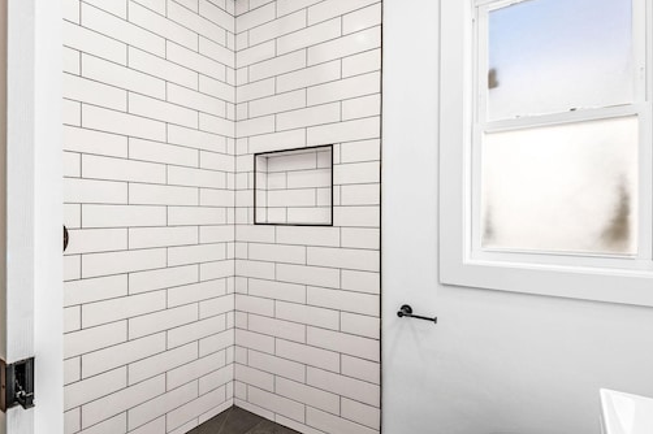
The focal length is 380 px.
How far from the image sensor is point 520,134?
1659mm

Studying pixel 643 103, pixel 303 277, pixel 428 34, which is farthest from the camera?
pixel 303 277

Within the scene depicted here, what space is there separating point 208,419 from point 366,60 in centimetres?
207

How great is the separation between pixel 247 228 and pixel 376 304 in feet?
2.87

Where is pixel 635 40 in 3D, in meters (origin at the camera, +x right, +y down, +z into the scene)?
(1.09, -0.63, 1.47)

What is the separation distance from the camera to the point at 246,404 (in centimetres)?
224

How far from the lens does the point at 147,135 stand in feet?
5.81

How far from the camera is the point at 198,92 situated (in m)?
2.05

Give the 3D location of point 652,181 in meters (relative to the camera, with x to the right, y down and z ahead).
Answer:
(1.11, -0.12, 1.43)

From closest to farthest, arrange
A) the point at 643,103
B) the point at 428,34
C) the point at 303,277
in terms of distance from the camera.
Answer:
the point at 643,103, the point at 428,34, the point at 303,277

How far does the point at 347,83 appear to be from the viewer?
1.91 meters

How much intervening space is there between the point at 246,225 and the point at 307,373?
2.91 ft

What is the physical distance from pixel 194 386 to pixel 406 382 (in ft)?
3.63

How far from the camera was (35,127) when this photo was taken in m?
0.56

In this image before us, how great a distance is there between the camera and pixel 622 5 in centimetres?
150

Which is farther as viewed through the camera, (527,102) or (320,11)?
(320,11)

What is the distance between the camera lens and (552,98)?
160 centimetres

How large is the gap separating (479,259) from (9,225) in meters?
1.62

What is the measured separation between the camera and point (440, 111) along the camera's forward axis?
1676 millimetres

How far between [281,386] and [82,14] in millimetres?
2027

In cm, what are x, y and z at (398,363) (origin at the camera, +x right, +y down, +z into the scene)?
(32, 66, 179)

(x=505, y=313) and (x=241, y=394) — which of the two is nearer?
(x=505, y=313)

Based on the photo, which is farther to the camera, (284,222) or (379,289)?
(284,222)
